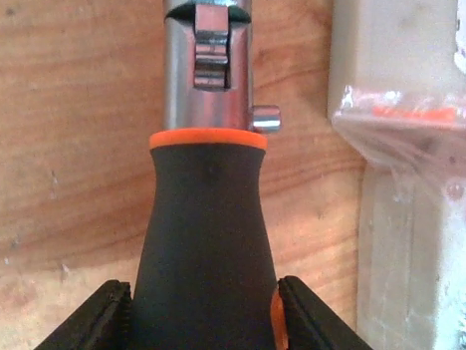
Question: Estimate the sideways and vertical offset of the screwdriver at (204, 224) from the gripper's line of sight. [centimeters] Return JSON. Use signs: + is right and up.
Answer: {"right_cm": 0.0, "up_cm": 2.3}

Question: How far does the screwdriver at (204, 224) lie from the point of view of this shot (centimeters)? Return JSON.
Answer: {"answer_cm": 8.4}

